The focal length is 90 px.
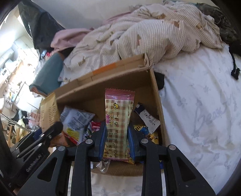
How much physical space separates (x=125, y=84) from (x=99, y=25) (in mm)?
1443

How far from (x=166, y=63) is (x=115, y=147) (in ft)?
1.13

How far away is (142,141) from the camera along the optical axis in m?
0.07

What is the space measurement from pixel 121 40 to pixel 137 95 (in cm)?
25.6

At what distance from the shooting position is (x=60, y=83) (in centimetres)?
61.8

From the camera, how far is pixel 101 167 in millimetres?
162

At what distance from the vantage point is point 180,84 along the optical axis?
237 millimetres

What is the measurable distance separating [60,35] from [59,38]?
0.141 feet

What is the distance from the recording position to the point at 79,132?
22.0cm

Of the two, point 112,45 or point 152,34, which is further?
point 112,45

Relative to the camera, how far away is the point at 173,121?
0.21 metres

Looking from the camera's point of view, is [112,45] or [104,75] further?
[112,45]

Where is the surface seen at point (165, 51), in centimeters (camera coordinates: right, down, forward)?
(17.8, -17.9, 27.2)

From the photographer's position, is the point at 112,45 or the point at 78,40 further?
the point at 78,40

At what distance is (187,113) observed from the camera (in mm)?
191

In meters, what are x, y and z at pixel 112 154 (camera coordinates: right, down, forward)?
(-0.005, 0.070, 0.105)

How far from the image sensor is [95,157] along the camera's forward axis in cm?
6.1

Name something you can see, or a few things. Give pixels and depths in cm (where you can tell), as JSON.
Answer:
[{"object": "tan packet", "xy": [49, 111], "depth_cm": 14.3}, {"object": "white bedsheet", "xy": [203, 113]}, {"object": "pink checked snack packet", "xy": [118, 120], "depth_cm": 10.8}, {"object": "open cardboard box", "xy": [156, 96], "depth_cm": 13.4}]
